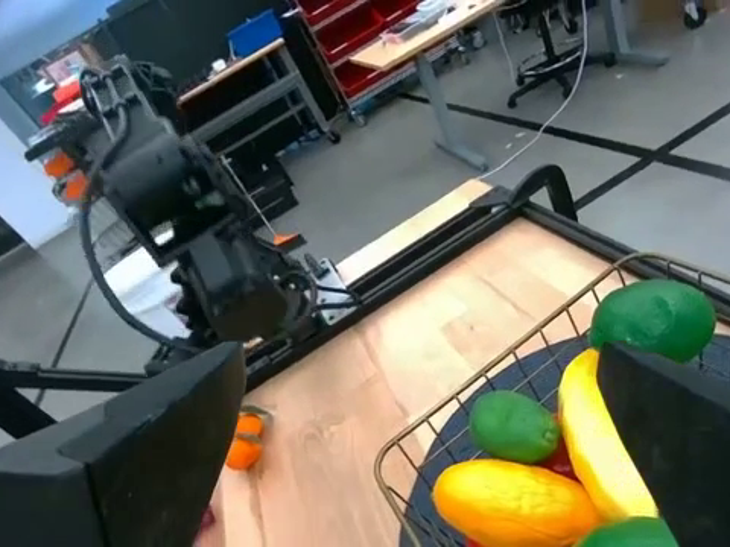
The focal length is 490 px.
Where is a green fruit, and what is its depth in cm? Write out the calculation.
Location: (514, 430)
Endpoints: (472, 414), (557, 442)
Span in the image = sqrt((557 - 472)^2 + (442 - 414)^2) = 89 px
Real span ≈ 5.9 cm
Depth = focal length * real span / span in the image = 490 * 5.9 / 89 = 32.5 cm
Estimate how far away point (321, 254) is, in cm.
282.6
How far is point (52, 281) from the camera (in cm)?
486.6
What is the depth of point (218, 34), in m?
3.997
